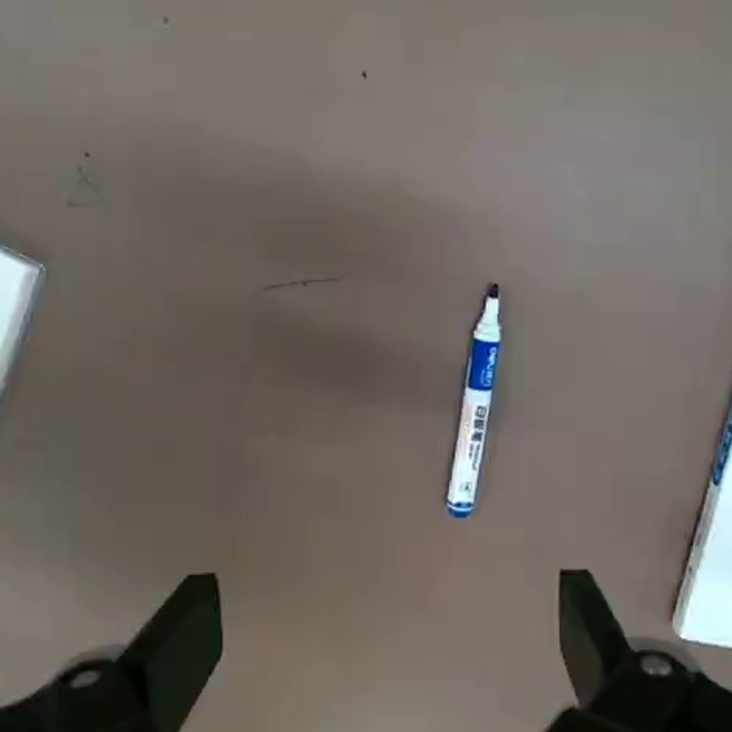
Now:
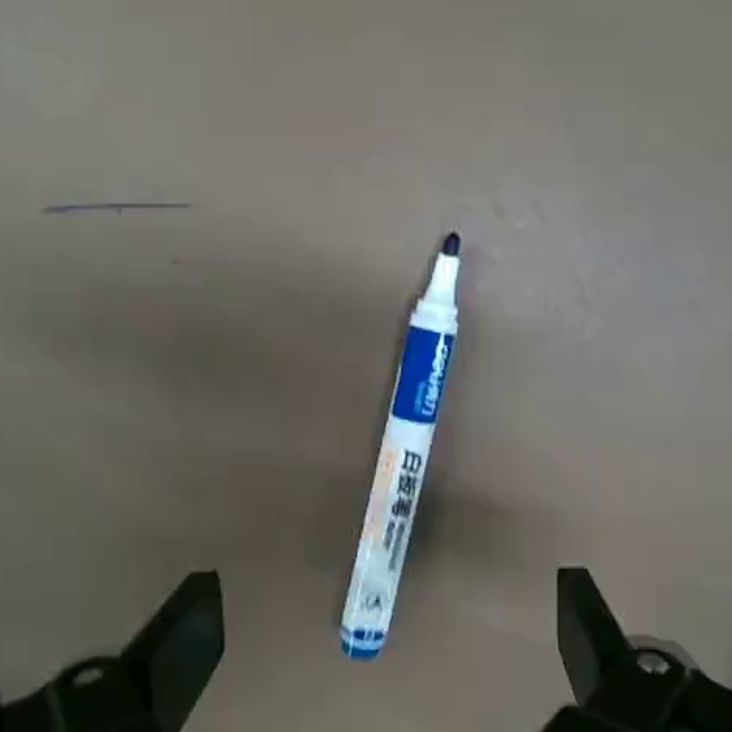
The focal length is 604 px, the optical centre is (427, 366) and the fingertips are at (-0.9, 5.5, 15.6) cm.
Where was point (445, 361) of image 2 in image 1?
[495, 356]
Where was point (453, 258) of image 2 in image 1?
[495, 299]
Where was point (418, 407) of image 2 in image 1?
[482, 382]
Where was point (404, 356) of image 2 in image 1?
[472, 355]
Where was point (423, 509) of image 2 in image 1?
[489, 434]
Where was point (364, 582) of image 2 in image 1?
[459, 476]
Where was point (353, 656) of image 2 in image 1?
[454, 516]
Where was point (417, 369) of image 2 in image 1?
[480, 362]
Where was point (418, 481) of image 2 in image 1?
[485, 421]
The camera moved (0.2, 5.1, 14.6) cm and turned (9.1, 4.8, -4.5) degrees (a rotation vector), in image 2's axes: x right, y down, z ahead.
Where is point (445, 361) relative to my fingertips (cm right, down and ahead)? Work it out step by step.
In image 1: (495, 356)
Lens distortion: small
Without the rotation = (495, 356) rotated by (-9.1, -4.8, 4.5) degrees = (441, 456)
Parallax in y = 456 - 361 = 95 px
Pixels from centre = 456 - 366 = 90 px
Depth = (focal length · move down - pixels from centre · move ahead) / parallax = (604 · 5.1 - 90 · 14.6) / 95 = (3080.4 - 1314) / 95 = 1766.4 / 95 = 18.6 cm
Right of the camera = (x - centre x) · depth / focal length = (445 - 427) · 18.6 / 604 = 0.6 cm
Down from the camera = (y - centre y) · depth / focal length = (361 - 366) · 18.6 / 604 = -0.2 cm
From the fingertips = (right, down, depth) - fingertips = (0.6, -0.2, 18.6) - (-0.9, 5.5, 15.6) = (1.5, -5.7, 3.0) cm
Between the fingers? no
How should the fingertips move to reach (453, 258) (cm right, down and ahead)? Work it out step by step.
In image 1: (495, 299)
Lens distortion: small
Without the rotation = (495, 299) rotated by (-9.1, -4.8, 4.5) degrees = (445, 399)
Parallax in y = 399 - 258 = 141 px
Pixels from centre = 399 - 366 = 33 px
Depth = (focal length · move down - pixels from centre · move ahead) / parallax = (604 · 5.1 - 33 · 14.6) / 141 = (3080.4 - 481.8) / 141 = 2598.6 / 141 = 18.4 cm
Right of the camera = (x - centre x) · depth / focal length = (453 - 427) · 18.4 / 604 = 0.8 cm
Down from the camera = (y - centre y) · depth / focal length = (258 - 366) · 18.4 / 604 = -3.3 cm
From the fingertips = (right, down, depth) - fingertips = (0.8, -3.3, 18.4) - (-0.9, 5.5, 15.6) = (1.7, -8.8, 2.8) cm
Between the fingers? no
